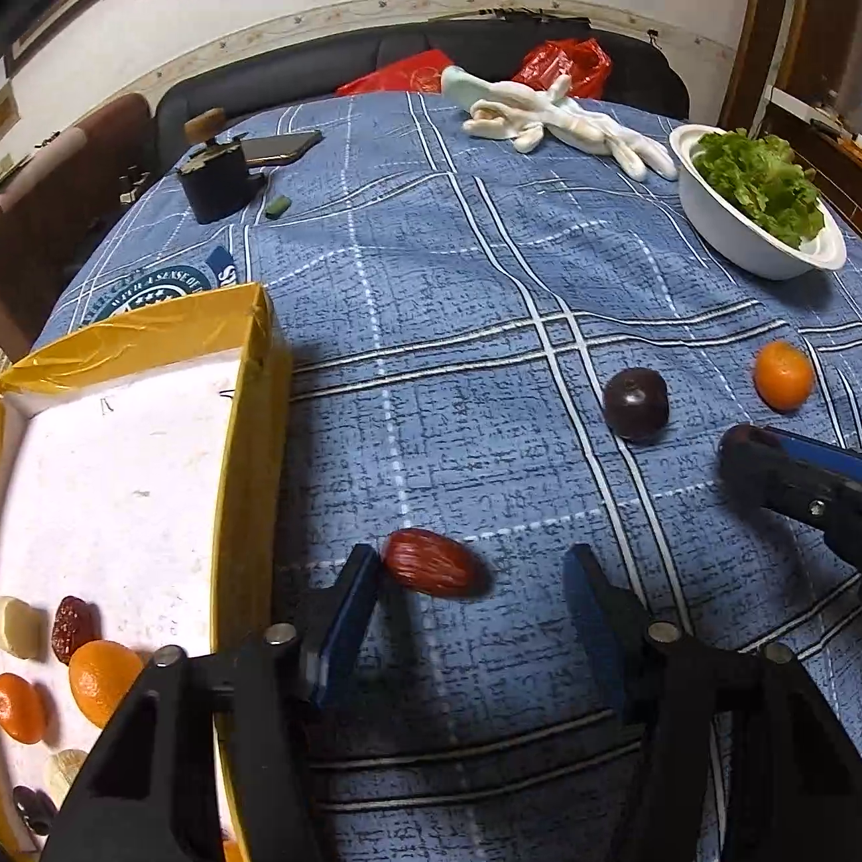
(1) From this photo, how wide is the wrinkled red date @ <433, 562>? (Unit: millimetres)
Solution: 19 mm
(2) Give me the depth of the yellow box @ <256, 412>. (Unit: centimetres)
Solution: 12.1 cm
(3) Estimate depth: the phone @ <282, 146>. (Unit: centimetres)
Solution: 29.2 cm
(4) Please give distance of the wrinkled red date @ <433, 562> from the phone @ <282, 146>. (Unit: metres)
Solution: 0.416 m
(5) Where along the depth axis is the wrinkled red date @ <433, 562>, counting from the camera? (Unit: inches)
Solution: 4.5 in
